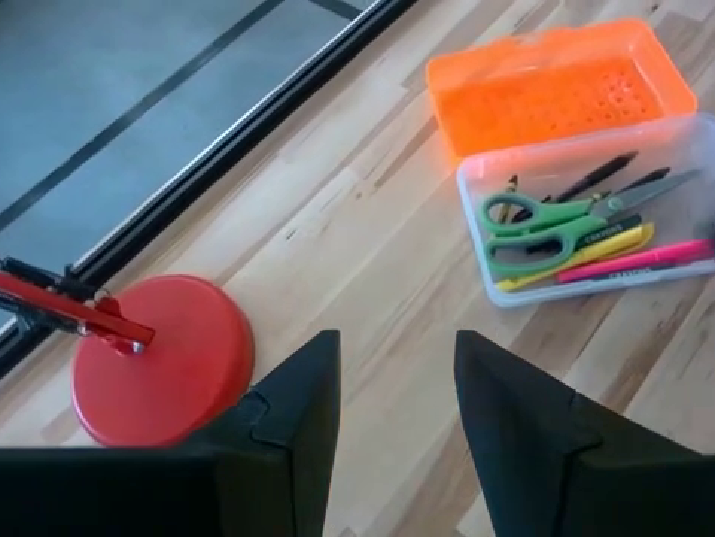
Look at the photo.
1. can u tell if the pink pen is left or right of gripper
right
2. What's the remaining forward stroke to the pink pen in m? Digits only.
0.257
